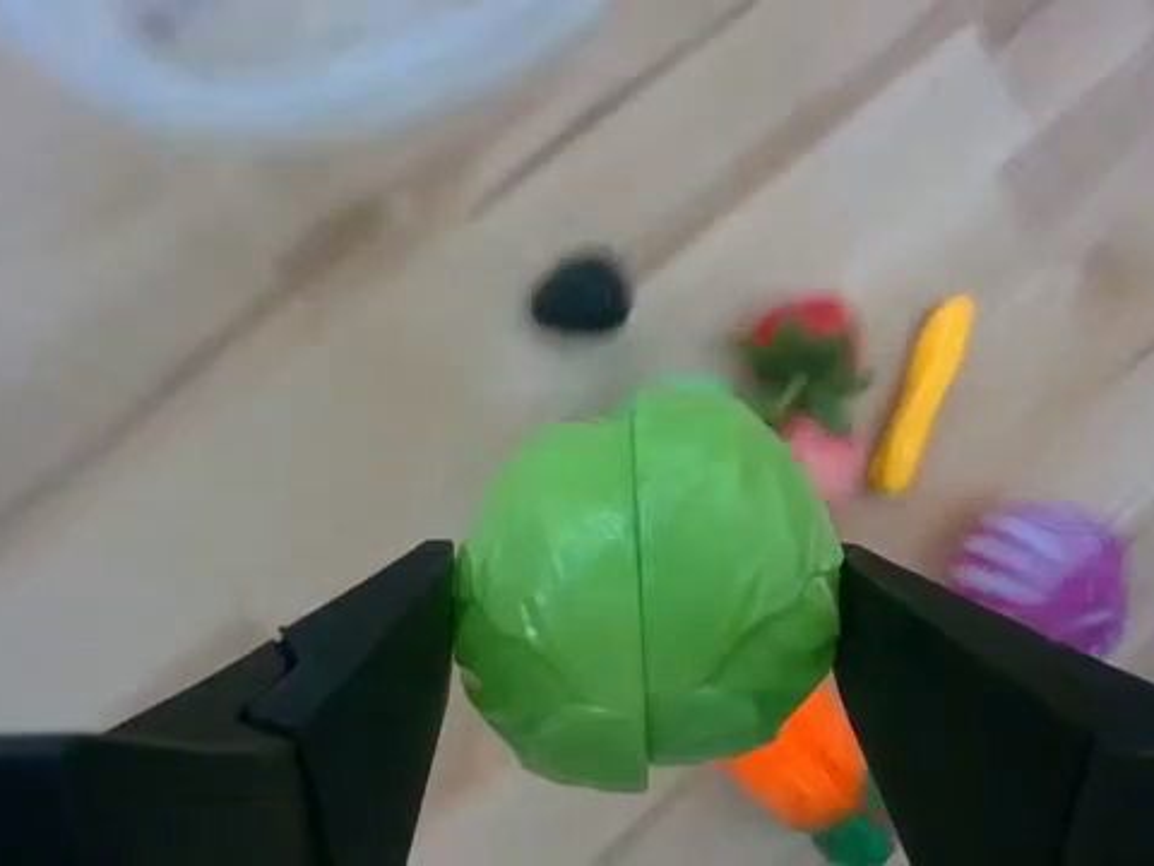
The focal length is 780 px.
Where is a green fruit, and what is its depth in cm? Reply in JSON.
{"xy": [652, 554], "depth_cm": 8.9}
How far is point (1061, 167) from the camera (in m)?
0.256
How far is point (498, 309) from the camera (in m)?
0.216
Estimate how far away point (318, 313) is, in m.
0.205
